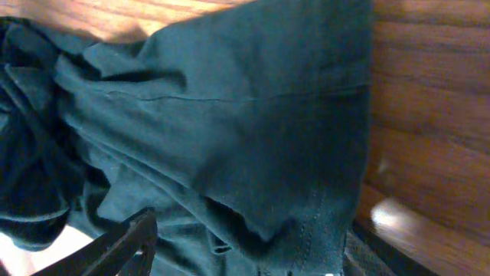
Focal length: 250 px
Depth aside, aligning with the dark cloth located at x=200, y=123 needs a move of 20 millimeters to the left and 29 millimeters up.
The dark cloth located at x=200, y=123 lies ahead of the gripper tips, along the gripper axis, by 35 millimeters.
